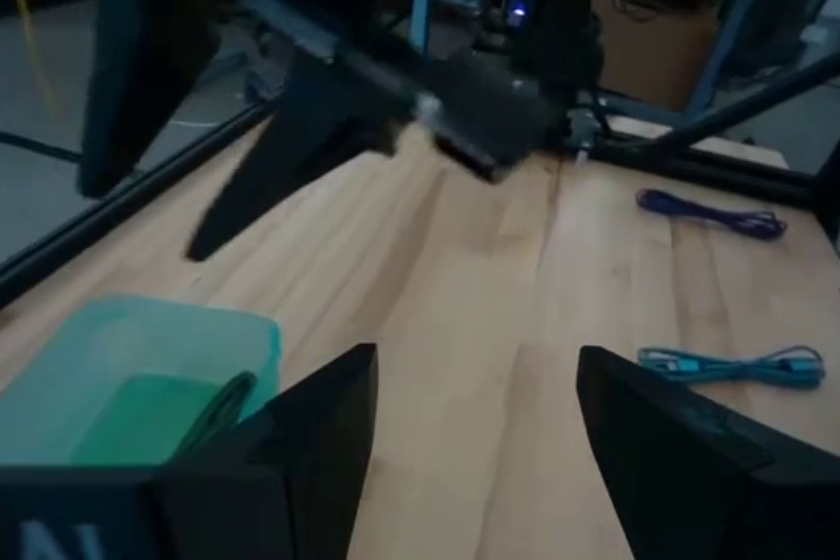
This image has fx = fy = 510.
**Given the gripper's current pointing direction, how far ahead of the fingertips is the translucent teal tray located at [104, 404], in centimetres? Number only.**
19.4

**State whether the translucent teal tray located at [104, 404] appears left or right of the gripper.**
left

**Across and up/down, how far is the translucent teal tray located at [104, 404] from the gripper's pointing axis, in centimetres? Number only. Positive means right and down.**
[-23.5, 13.6]

